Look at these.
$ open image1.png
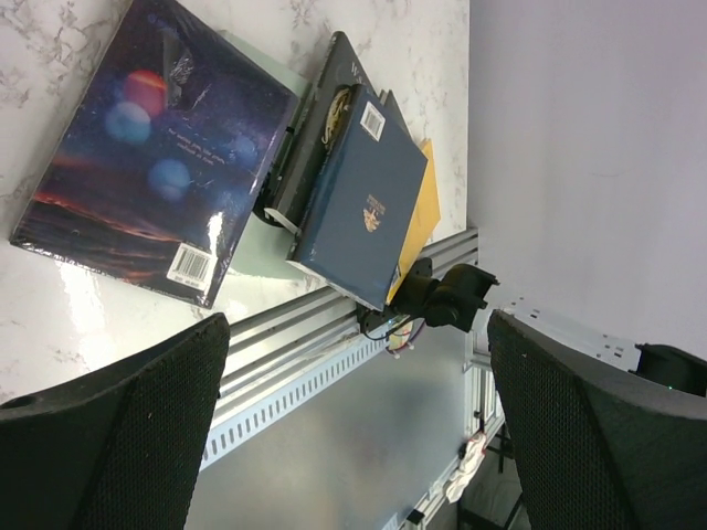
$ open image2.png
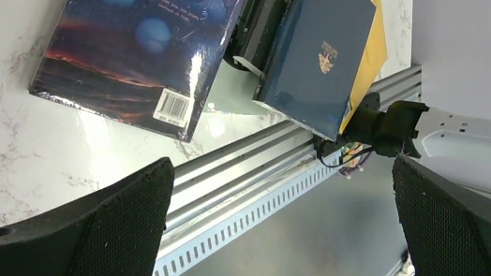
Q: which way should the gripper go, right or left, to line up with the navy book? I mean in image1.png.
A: left
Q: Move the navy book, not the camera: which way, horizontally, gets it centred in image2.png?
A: right
